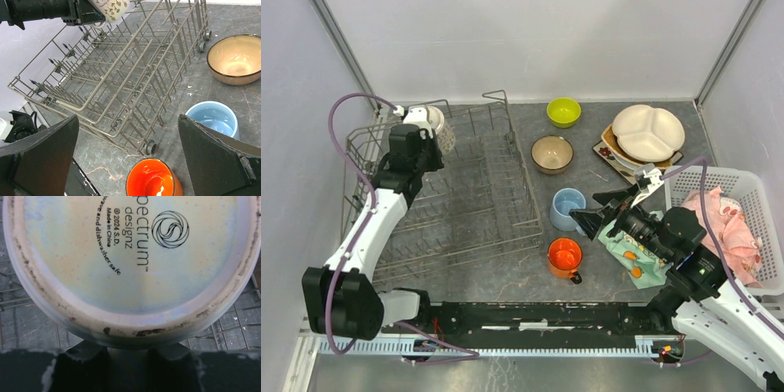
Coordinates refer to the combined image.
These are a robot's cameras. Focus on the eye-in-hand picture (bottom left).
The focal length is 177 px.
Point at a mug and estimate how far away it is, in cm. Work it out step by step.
Pixel: (131, 257)
Opposite edges: (16, 272), (252, 272)
Size in pixels = 252 − 16 = 236 px
True size ≈ 8.8 cm
Distance = focal length × true size ÷ size in pixels = 177 × 8.8 ÷ 236 = 6.6 cm
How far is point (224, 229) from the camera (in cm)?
6.8
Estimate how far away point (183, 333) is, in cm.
6.4
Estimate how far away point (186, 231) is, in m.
0.067
